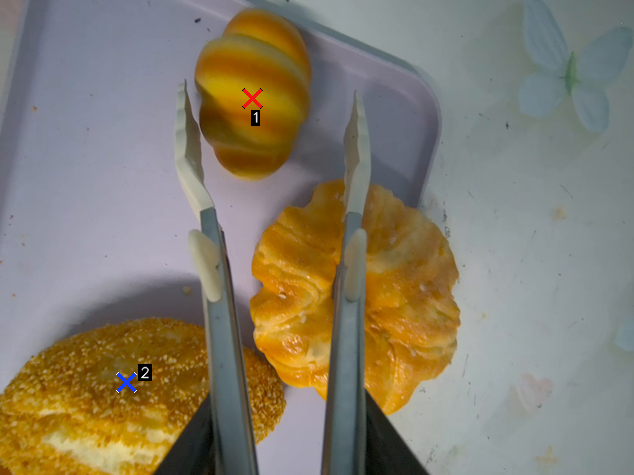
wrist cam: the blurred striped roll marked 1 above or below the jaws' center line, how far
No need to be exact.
Up 90 millimetres.

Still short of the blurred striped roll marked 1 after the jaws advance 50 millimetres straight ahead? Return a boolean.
True

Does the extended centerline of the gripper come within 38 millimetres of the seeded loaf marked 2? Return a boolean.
False

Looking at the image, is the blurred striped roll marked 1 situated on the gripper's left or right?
Left.

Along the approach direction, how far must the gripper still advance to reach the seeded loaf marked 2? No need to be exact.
33 millimetres.

